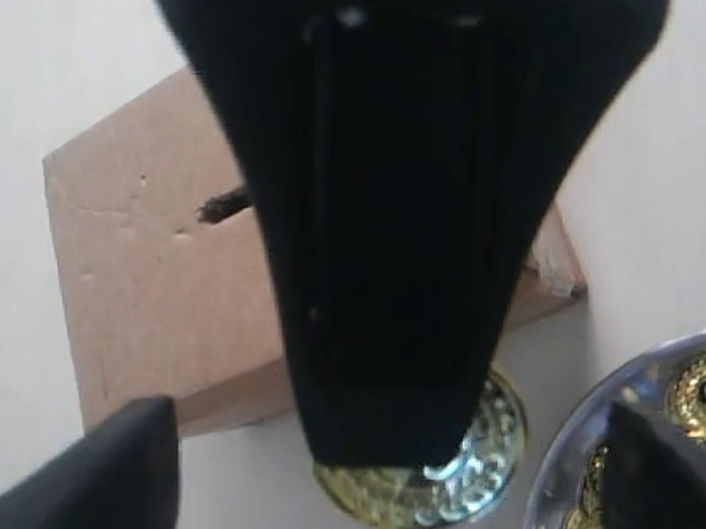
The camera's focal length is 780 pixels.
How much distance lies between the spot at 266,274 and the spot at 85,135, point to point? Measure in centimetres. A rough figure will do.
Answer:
approx. 12 centimetres
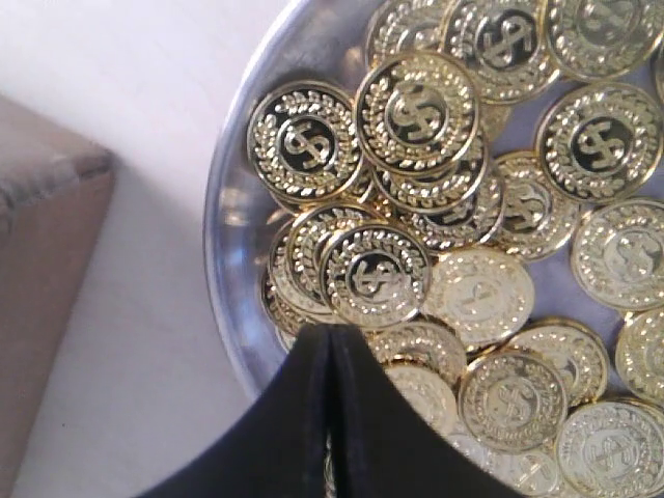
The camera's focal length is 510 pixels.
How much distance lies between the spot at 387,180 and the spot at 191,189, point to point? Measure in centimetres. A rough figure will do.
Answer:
approx. 6 centimetres
